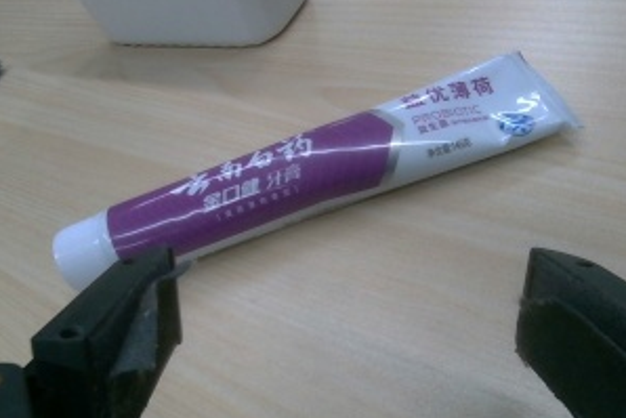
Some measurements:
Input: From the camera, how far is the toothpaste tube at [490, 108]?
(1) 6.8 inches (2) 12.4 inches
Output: 1
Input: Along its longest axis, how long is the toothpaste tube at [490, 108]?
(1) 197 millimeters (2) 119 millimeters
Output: 1
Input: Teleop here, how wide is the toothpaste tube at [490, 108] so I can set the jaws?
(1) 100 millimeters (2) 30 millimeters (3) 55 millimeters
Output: 2
